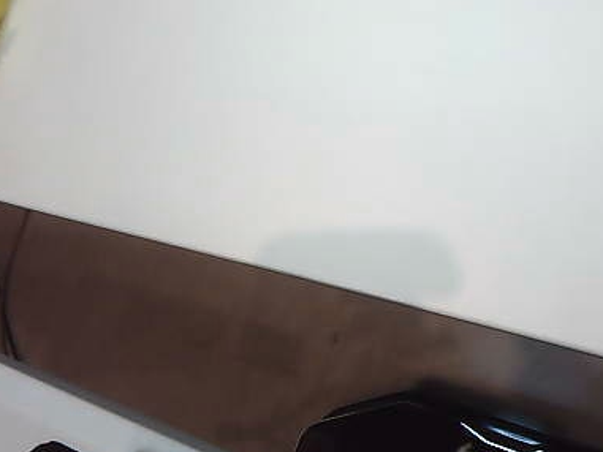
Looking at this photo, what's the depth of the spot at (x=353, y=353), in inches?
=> 46.0 in
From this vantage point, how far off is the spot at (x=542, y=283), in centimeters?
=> 27.5 cm
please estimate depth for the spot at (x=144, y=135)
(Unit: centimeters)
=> 40.5 cm
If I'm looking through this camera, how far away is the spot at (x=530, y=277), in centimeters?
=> 27.7 cm
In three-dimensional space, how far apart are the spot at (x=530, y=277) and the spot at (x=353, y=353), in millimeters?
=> 911 mm
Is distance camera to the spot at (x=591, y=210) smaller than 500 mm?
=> yes
